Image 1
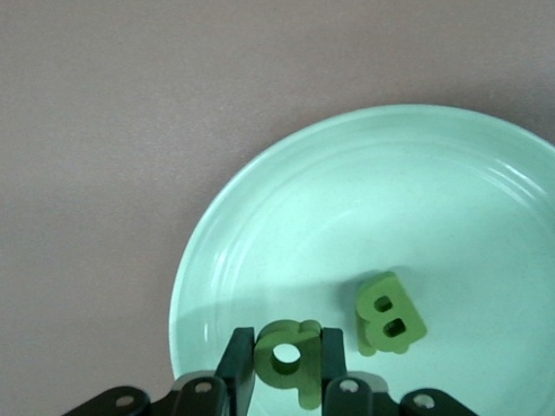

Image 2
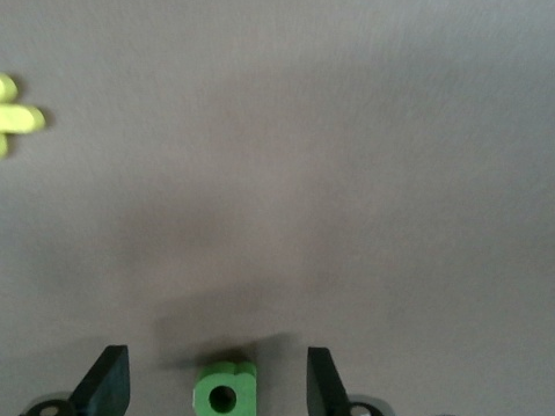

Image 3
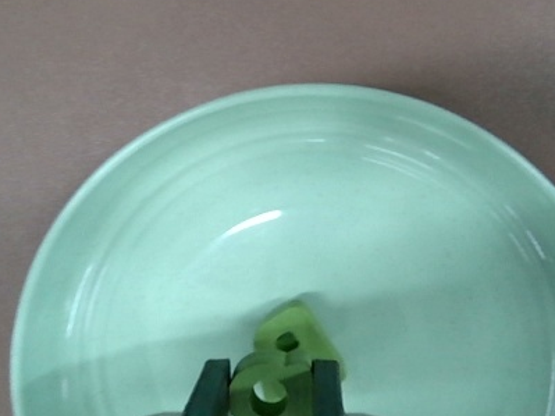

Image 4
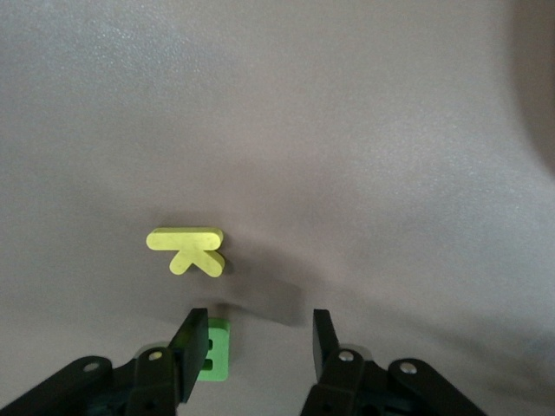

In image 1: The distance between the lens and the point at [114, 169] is 21 cm.
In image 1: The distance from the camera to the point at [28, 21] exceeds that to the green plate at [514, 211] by 3 cm.
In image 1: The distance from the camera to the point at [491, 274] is 19 cm.
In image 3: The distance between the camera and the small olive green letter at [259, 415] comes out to 15 cm.
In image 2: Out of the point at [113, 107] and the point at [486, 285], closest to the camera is the point at [113, 107].
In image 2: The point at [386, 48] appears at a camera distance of 15 cm.
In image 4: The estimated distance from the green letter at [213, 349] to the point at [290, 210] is 8 cm.
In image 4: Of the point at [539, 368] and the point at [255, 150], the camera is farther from the point at [539, 368].
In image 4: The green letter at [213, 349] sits 16 cm from the camera.
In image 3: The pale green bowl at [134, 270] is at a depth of 19 cm.
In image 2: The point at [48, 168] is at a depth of 15 cm.
